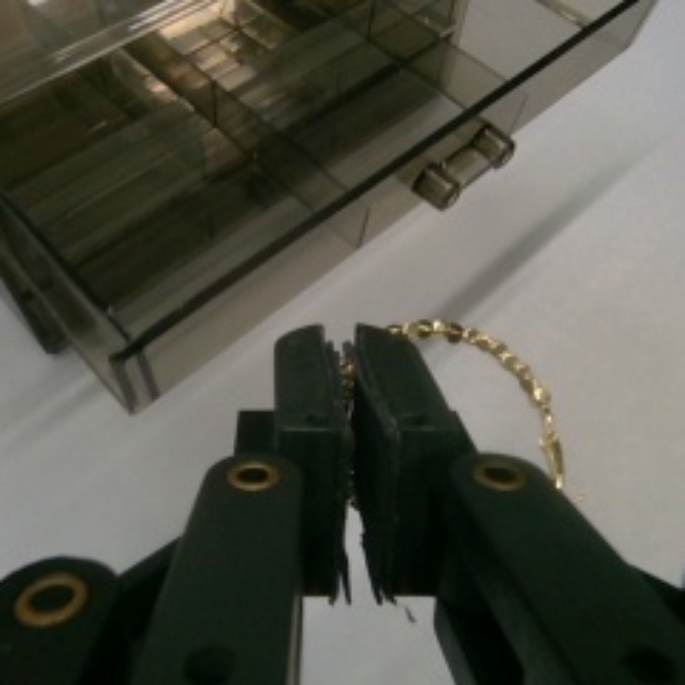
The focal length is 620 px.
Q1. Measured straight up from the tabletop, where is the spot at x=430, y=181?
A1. approximately 8.3 cm

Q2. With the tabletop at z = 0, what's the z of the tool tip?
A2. approximately 10.7 cm

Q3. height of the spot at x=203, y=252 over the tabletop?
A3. approximately 0.0 cm

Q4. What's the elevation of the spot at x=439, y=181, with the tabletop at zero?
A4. approximately 8.3 cm

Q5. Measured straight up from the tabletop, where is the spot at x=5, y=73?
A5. approximately 10.3 cm

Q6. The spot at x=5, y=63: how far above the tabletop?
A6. approximately 10.3 cm

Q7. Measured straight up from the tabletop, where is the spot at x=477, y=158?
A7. approximately 8.1 cm

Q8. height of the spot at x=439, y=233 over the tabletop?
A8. approximately 0.0 cm

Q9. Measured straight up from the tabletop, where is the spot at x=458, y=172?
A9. approximately 8.2 cm

